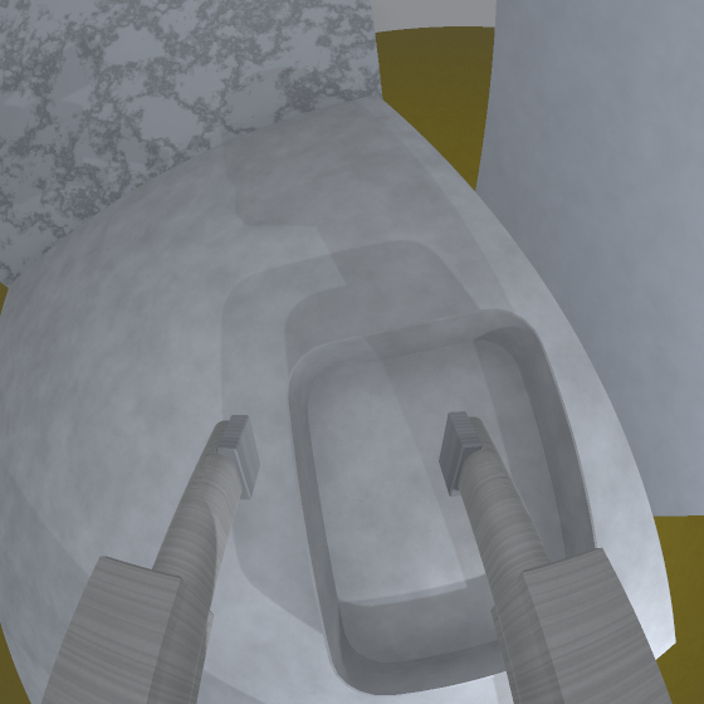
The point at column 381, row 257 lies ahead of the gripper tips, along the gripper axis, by 29.9 cm.
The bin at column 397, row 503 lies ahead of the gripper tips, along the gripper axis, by 9.8 cm.
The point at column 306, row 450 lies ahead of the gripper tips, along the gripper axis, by 12.6 cm.
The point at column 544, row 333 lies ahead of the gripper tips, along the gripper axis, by 19.9 cm.
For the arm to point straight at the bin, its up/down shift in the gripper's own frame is 16.0 cm down.
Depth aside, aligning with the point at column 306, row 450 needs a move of 3.6 cm left and 12.1 cm down.
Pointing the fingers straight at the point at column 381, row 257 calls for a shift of 4.0 cm right and 0.8 cm up.
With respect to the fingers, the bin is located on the right.
